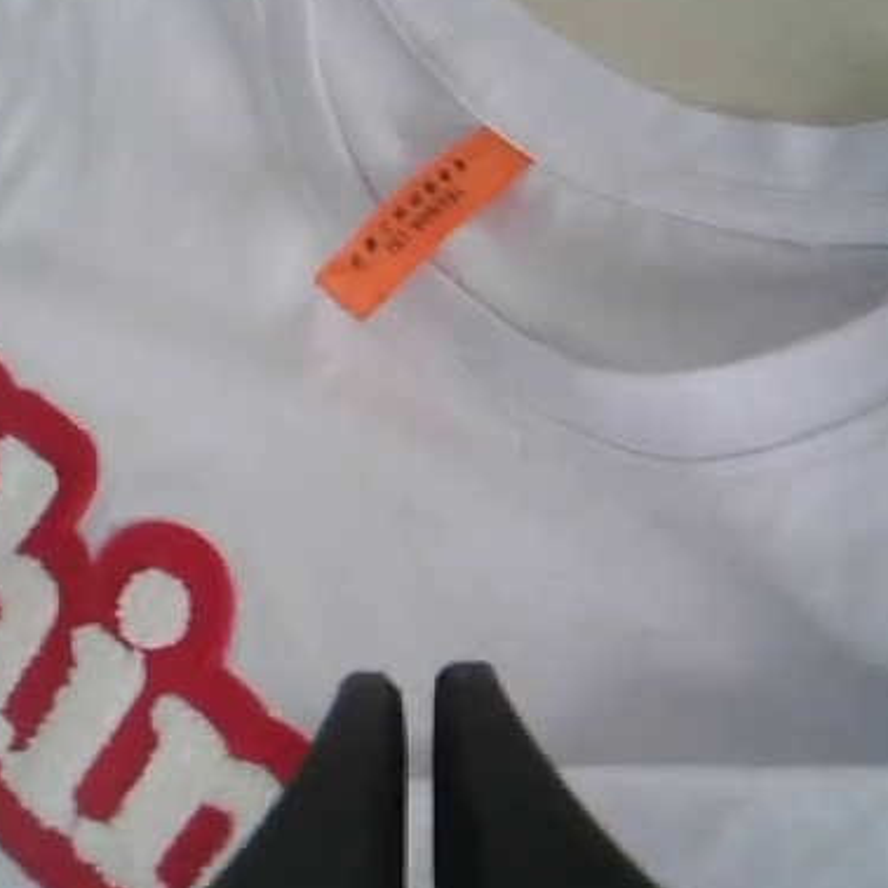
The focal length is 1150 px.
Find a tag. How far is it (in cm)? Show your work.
Pixel: (421, 219)
Edges: (397, 190), (443, 240)
Size in the image = sqrt((443 - 397)^2 + (240 - 190)^2) = 68 px
True size ≈ 1.5 cm
Depth = focal length * true size / size in the image = 1150 * 1.5 / 68 = 25.4 cm
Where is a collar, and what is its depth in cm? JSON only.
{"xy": [698, 398], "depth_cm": 21.3}
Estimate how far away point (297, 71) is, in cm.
26.4
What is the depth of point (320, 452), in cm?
25.5
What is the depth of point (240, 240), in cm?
27.2
